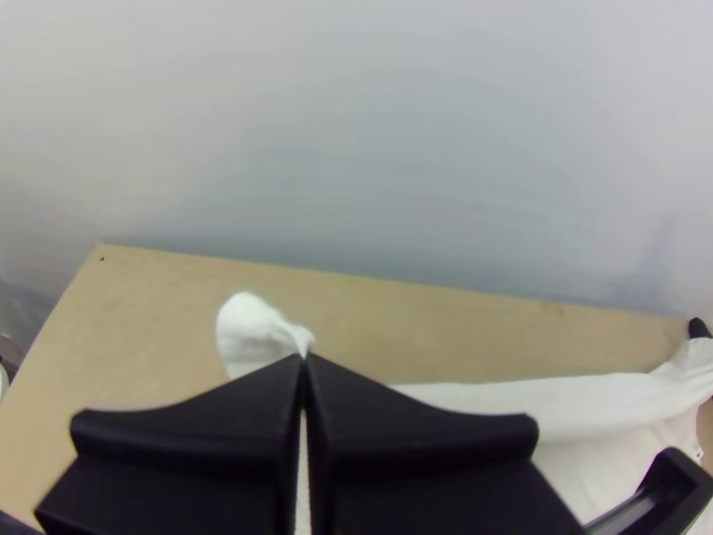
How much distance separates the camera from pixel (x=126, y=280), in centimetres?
31.8 centimetres
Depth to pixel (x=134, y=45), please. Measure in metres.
0.221 metres
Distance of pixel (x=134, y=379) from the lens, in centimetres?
24.1 centimetres
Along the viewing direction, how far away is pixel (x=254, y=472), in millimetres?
36 millimetres
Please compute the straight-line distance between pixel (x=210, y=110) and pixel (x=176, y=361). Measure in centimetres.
24.0 centimetres
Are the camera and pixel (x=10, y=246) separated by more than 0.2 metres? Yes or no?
yes
